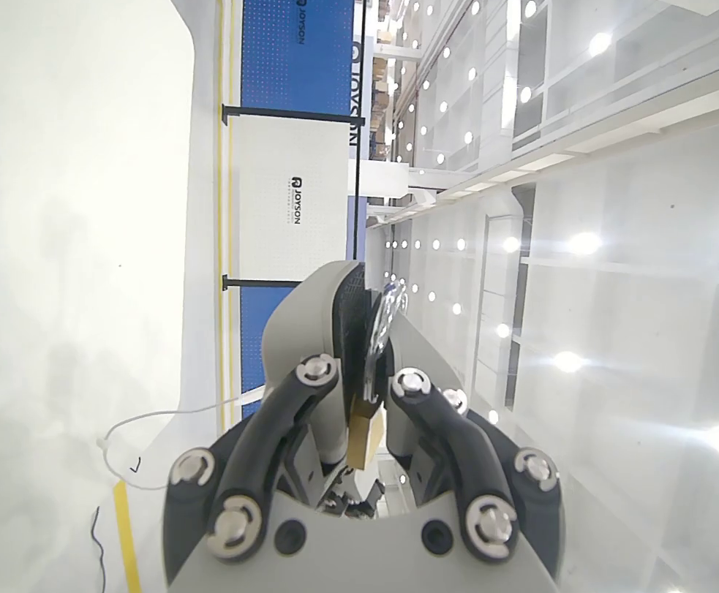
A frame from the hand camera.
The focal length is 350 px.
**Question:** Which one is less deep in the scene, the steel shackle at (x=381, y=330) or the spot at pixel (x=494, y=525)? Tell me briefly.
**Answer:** I'd say the spot at pixel (x=494, y=525).

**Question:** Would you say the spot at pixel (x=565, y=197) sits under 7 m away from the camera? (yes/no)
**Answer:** Yes.

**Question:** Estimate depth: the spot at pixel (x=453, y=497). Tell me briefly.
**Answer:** The camera is 0.067 m from the spot at pixel (x=453, y=497).

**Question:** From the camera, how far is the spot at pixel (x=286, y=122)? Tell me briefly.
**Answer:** The spot at pixel (x=286, y=122) sits about 2.964 m away.

